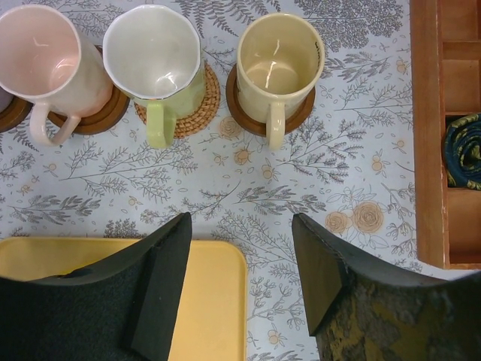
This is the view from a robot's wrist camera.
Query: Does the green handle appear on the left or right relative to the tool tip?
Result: left
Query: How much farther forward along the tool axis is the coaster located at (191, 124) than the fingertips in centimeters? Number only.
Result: 20.4
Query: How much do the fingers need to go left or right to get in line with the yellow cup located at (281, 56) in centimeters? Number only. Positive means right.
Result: 4.3
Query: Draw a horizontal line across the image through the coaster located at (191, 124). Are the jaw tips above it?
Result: no
